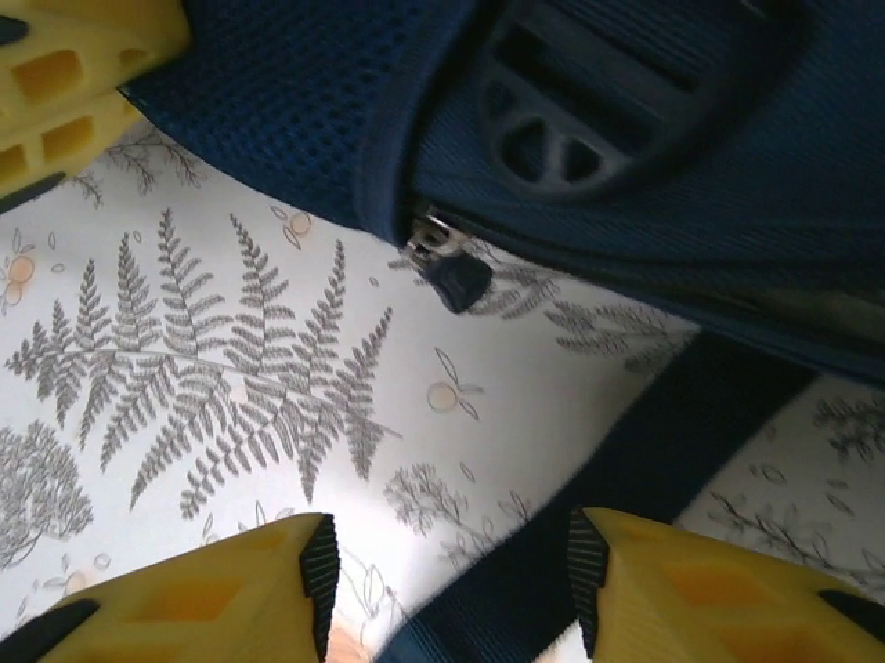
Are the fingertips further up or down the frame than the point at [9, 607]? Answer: up
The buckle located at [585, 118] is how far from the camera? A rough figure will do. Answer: 7 cm
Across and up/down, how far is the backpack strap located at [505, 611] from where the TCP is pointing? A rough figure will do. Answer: 1 cm right, 5 cm down
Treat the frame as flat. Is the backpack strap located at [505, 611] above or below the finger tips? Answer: below
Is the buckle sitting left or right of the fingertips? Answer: right
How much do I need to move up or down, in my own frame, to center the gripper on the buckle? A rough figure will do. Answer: 7 cm up
